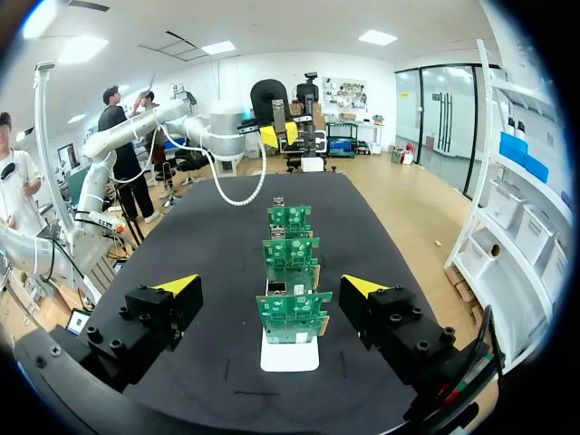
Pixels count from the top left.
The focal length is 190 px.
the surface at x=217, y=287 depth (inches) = 13
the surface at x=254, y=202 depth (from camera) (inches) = 24
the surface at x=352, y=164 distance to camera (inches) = 133
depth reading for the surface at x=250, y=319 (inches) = 11
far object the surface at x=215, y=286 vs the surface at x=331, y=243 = surface at x=331, y=243
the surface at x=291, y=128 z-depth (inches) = 10
